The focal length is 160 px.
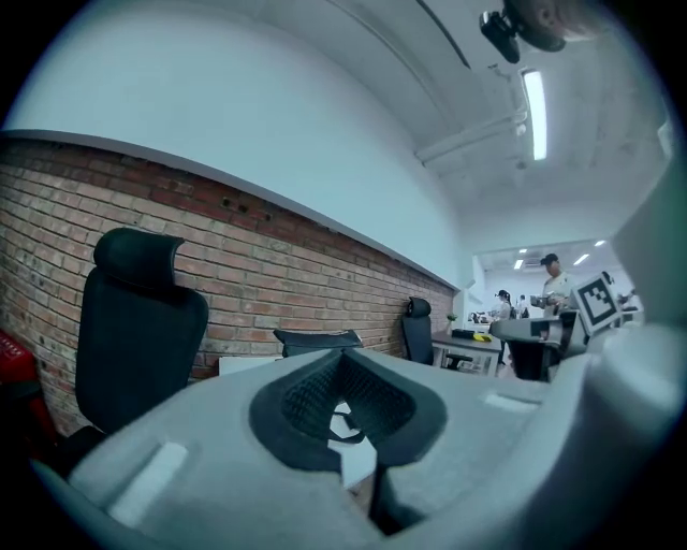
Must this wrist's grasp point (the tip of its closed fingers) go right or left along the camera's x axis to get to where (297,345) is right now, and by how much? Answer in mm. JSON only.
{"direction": "left", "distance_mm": 124}

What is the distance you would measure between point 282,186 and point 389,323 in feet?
3.773

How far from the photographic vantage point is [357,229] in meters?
0.839

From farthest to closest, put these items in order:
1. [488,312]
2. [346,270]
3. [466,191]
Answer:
[488,312] > [466,191] > [346,270]

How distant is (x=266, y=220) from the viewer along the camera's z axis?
0.678m

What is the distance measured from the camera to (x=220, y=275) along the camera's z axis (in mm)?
548

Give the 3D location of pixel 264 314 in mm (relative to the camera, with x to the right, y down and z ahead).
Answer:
(-338, 182, 651)

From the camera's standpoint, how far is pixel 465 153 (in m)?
1.626

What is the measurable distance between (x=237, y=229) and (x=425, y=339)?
1.563 metres

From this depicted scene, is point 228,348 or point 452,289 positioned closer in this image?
point 228,348

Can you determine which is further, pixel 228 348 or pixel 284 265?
pixel 284 265

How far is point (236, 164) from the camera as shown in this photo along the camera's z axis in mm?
465

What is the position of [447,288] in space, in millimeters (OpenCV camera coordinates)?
(1603, 249, 2236)

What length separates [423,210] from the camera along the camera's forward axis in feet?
4.747

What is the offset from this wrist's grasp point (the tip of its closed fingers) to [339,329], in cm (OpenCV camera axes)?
(-2.5, 27.6, 79.5)

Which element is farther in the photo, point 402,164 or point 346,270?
point 402,164

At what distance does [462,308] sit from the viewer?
233.8 centimetres

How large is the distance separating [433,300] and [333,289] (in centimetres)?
151.6

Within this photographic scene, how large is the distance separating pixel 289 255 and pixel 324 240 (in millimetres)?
225

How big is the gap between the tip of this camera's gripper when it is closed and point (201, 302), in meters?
0.453

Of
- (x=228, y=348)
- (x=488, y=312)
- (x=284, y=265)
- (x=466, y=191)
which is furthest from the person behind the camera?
(x=488, y=312)

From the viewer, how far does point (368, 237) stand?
90.7cm

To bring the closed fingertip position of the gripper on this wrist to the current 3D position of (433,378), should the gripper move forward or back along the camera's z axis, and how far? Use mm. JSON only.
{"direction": "back", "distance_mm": 41}

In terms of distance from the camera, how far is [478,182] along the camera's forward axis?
6.788 ft

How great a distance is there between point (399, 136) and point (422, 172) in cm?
47.9

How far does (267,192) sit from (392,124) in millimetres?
1589

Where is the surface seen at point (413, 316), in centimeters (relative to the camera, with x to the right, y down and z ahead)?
(58.5, 36.4, 124.8)
